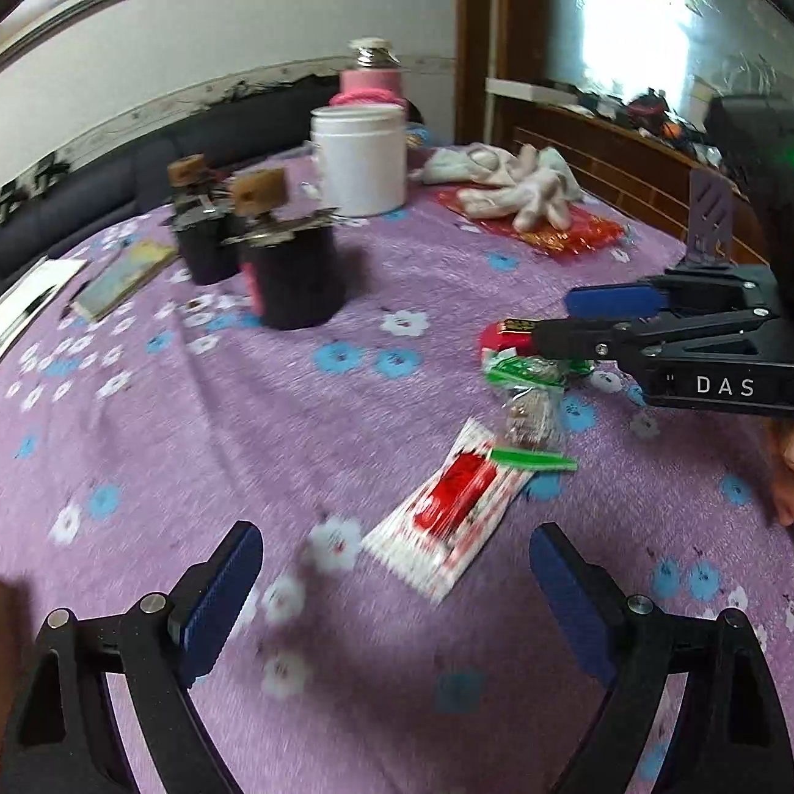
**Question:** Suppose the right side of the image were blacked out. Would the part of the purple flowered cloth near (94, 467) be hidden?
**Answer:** no

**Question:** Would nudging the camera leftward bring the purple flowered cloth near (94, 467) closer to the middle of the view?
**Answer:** yes

